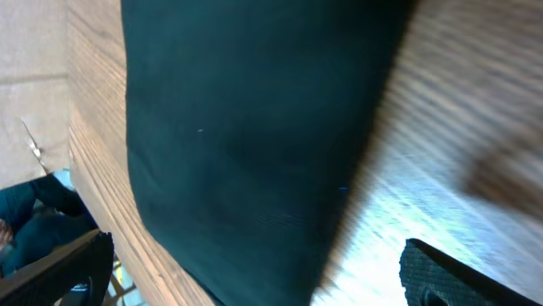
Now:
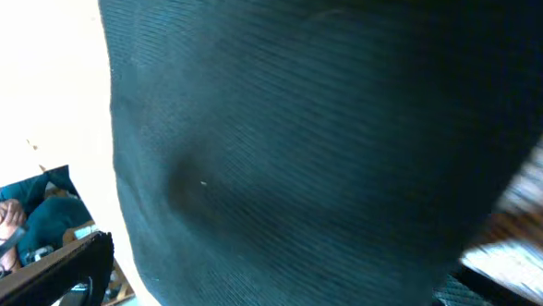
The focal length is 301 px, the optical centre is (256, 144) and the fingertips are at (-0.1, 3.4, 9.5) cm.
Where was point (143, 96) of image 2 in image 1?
[154, 84]
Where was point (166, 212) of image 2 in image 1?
[175, 167]
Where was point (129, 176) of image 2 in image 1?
[140, 149]
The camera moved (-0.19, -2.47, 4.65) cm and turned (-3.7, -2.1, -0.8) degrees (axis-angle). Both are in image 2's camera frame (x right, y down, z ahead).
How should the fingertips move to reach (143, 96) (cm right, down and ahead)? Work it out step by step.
In image 1: (154, 84)
Lens distortion: small
With the camera's turn undone = (154, 84) rotated by (3.7, 2.1, 0.8) degrees = (166, 63)
Shift in y = 63 - 96 = -33 px
Pixels from centre = 63 - 144 = -81 px
Depth = (focal length * move down - pixels from centre * move ahead) / shift = (301 * (-2.47) - (-81) * 4.65) / (-33) = (-743.47 - (-376.65)) / (-33) = -366.82 / (-33) = 11.1 cm
Right of the camera = (x - centre x) * depth / focal length = (143 - 256) * 11.1 / 301 = -4.2 cm
Down from the camera = (y - centre y) * depth / focal length = (96 - 144) * 11.1 / 301 = -1.8 cm
Offset = (right, down, depth) - fingertips = (-4.2, -1.8, 11.1) - (-0.1, 3.4, 9.5) = (-4.1, -5.2, 1.6) cm
If I closed now, would that point be between the fingertips? no
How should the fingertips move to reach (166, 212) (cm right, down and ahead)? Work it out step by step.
In image 1: (175, 167)
Lens distortion: small
With the camera's turn undone = (175, 167) rotated by (3.7, 2.1, 0.8) degrees = (187, 146)
Shift in y = 146 - 212 = -66 px
Pixels from centre = 146 - 144 = 2 px
Depth = (focal length * move down - pixels from centre * move ahead) / shift = (301 * (-2.47) - 2 * 4.65) / (-66) = (-743.47 - 9.3) / (-66) = -752.77 / (-66) = 11.4 cm
Right of the camera = (x - centre x) * depth / focal length = (166 - 256) * 11.4 / 301 = -3.4 cm
Down from the camera = (y - centre y) * depth / focal length = (212 - 144) * 11.4 / 301 = 2.6 cm
Offset = (right, down, depth) - fingertips = (-3.4, 2.6, 11.4) - (-0.1, 3.4, 9.5) = (-3.3, -0.8, 1.9) cm
If I closed now, would that point be between the fingertips? no
